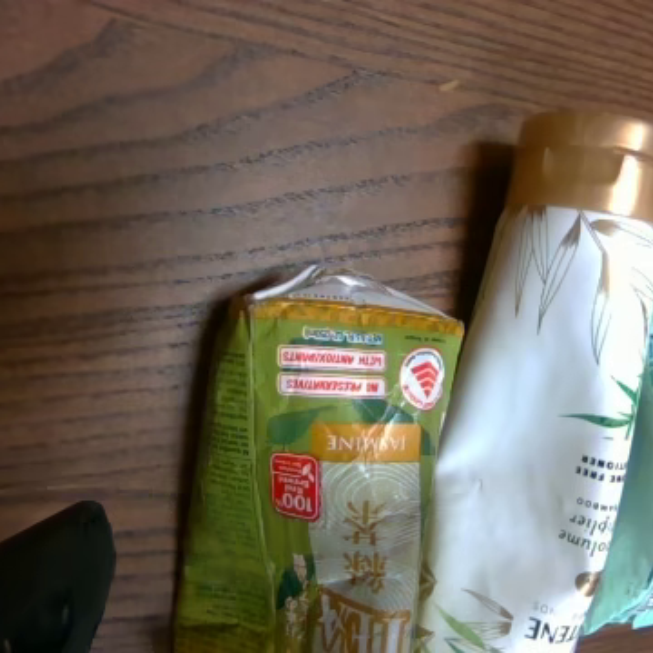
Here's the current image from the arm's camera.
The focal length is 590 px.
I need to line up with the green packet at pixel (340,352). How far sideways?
0.016 meters left
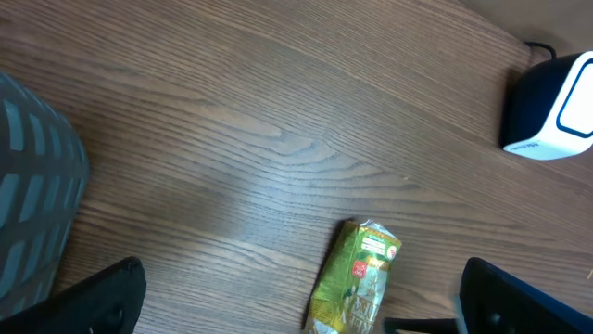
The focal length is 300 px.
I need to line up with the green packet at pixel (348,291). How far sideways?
0.052 meters right
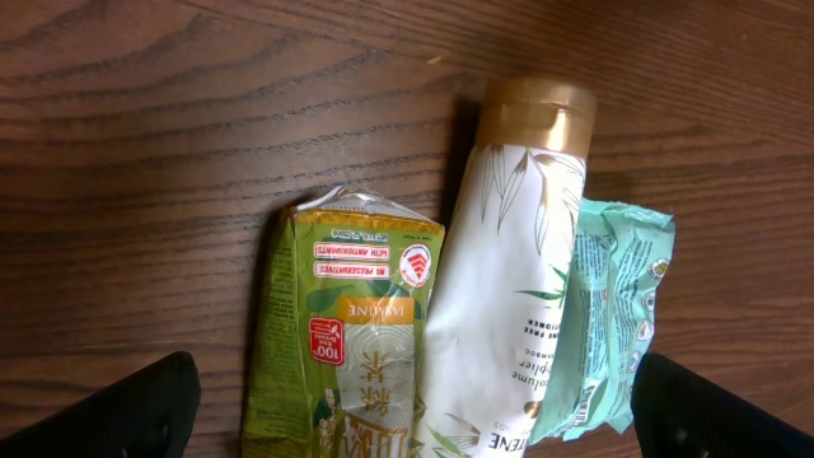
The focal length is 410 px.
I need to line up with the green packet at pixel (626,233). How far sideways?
0.109 meters right
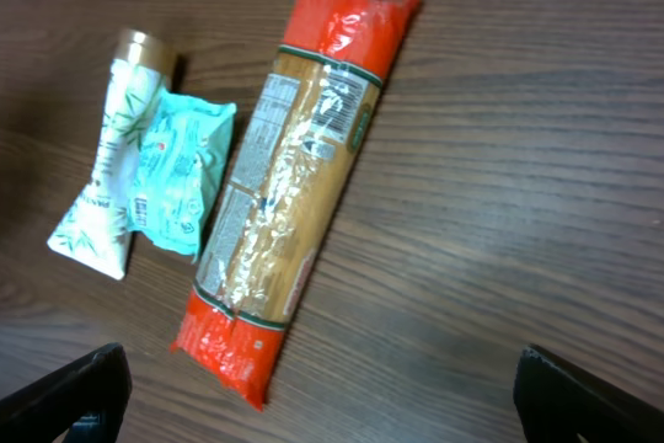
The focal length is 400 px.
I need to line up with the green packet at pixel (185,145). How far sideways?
0.109 meters left
